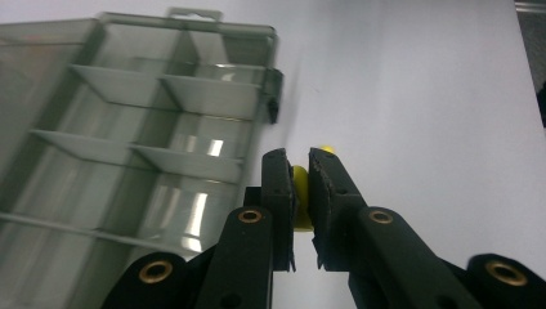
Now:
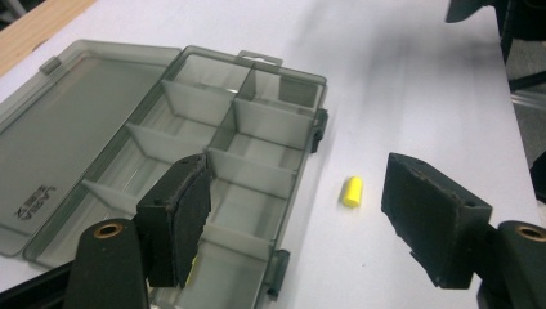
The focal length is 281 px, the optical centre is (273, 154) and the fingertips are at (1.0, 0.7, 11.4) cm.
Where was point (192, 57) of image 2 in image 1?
[113, 26]
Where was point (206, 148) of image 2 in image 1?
[132, 146]
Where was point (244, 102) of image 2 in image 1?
[175, 77]
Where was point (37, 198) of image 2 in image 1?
out of view
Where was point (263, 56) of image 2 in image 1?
[196, 10]
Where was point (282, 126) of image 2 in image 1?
[230, 99]
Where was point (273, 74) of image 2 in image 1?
[212, 32]
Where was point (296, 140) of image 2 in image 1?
[248, 113]
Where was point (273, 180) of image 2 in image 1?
[222, 170]
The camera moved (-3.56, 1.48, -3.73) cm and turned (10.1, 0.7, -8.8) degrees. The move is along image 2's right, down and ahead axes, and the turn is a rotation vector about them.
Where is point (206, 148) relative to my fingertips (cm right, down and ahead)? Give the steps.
In image 1: (132, 146)
Lens distortion: small
With the camera's turn undone = (132, 146) rotated by (-10.1, -0.7, 8.8) degrees = (126, 174)
Parallax in x = 126 − 206 = -80 px
Pixels from centre = 126 − 273 = -147 px
Depth = (focal length × move right − pixels from centre × move ahead) / parallax = (281 × (-3.56) − (-147) × (-3.73)) / (-80) = (-1000.36 − 548.31) / (-80) = -1548.67 / (-80) = 19.4 cm
Right of the camera = (x − centre x) × depth / focal length = (206 − 273) × 19.4 / 281 = -4.6 cm
Down from the camera = (y − centre y) × depth / focal length = (148 − 154) × 19.4 / 281 = -0.4 cm
From the fingertips = (right, down, depth) − fingertips = (-4.6, -0.4, 19.4) − (1.0, 0.7, 11.4) = (-5.6, -1.1, 8.0) cm
Between the fingers? no
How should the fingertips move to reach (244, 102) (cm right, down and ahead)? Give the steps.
In image 1: (175, 77)
Lens distortion: small
With the camera's turn undone = (175, 77) rotated by (-10.1, -0.7, 8.8) degrees = (184, 114)
Parallax in x = 184 − 244 = -60 px
Pixels from centre = 184 − 273 = -89 px
Depth = (focal length × move right − pixels from centre × move ahead) / parallax = (281 × (-3.56) − (-89) × (-3.73)) / (-60) = (-1000.36 − 331.97) / (-60) = -1332.33 / (-60) = 22.2 cm
Right of the camera = (x − centre x) × depth / focal length = (244 − 273) × 22.2 / 281 = -2.3 cm
Down from the camera = (y − centre y) × depth / focal length = (102 − 154) × 22.2 / 281 = -4.1 cm
From the fingertips = (right, down, depth) − fingertips = (-2.3, -4.1, 22.2) − (1.0, 0.7, 11.4) = (-3.3, -4.8, 10.8) cm
Between the fingers? no
